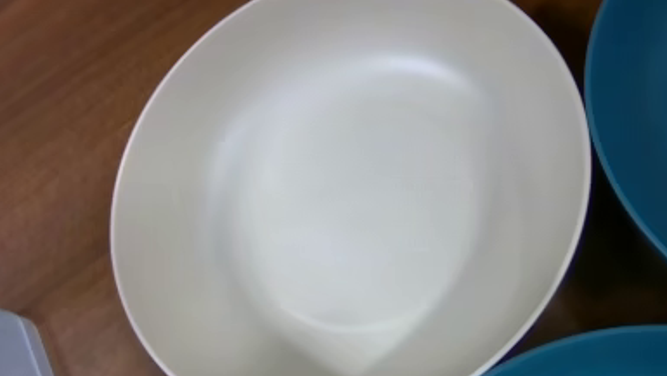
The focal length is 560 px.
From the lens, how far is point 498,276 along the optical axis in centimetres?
22.4

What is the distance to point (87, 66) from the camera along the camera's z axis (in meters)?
0.380

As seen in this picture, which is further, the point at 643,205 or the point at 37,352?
the point at 37,352

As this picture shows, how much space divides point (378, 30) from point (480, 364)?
0.571 ft

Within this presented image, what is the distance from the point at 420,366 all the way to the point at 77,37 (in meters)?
0.319

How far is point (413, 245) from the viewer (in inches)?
9.96

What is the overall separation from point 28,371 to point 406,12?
251 millimetres

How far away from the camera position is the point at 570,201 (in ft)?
0.643

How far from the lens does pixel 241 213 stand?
11.33 inches

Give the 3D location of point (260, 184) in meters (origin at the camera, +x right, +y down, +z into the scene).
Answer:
(-0.036, -0.001, 0.292)

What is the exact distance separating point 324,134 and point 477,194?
86 millimetres

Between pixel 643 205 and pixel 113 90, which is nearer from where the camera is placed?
pixel 643 205

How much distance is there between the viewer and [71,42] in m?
0.396

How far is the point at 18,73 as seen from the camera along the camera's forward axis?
40.2cm

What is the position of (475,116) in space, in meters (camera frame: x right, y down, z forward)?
(0.068, -0.033, 0.265)

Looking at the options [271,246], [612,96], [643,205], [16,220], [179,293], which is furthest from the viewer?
[16,220]

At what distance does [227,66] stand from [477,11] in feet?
0.405

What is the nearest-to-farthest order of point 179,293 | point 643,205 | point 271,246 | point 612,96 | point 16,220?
point 643,205 < point 612,96 < point 179,293 < point 271,246 < point 16,220

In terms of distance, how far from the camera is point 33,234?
0.339 metres

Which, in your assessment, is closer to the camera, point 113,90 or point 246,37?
point 246,37

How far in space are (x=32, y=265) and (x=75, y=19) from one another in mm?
173

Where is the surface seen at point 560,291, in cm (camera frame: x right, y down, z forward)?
(9.5, 4.3, 22.4)

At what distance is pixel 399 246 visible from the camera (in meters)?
0.255
